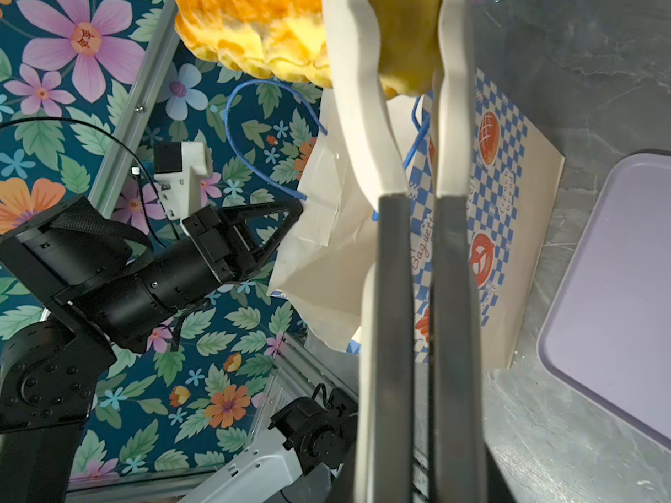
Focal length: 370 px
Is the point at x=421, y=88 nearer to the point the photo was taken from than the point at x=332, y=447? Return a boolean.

true

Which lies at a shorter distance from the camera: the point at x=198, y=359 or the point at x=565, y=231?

the point at x=565, y=231

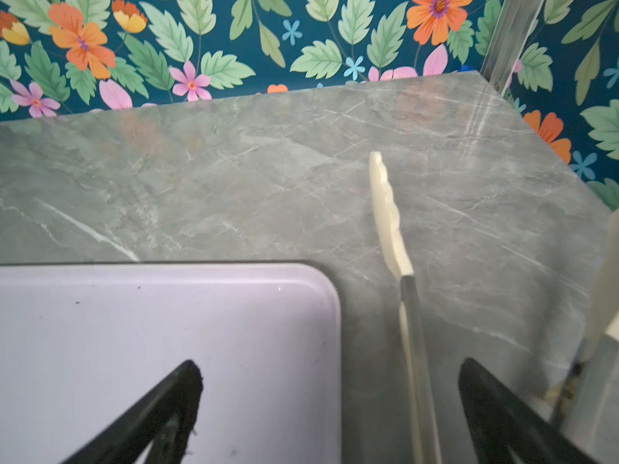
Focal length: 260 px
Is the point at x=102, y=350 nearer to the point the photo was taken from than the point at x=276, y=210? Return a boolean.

true

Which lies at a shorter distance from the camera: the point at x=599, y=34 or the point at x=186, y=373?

the point at x=186, y=373

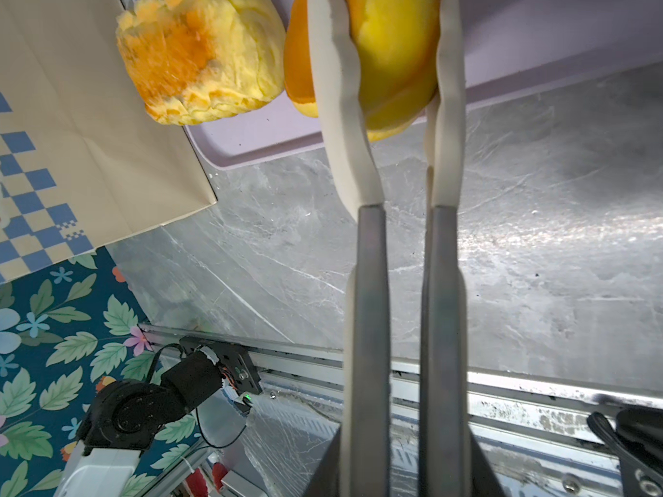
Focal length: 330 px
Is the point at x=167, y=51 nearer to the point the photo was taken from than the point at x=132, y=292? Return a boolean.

true

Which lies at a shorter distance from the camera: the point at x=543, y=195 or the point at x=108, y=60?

the point at x=543, y=195

